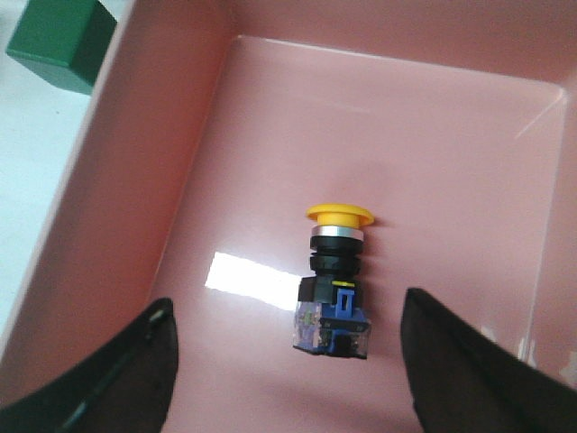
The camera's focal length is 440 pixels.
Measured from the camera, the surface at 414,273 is 25.7 centimetres away.
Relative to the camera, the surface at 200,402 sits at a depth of 25.9 centimetres.
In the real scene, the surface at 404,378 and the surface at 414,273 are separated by 5.8 centimetres, point to point.
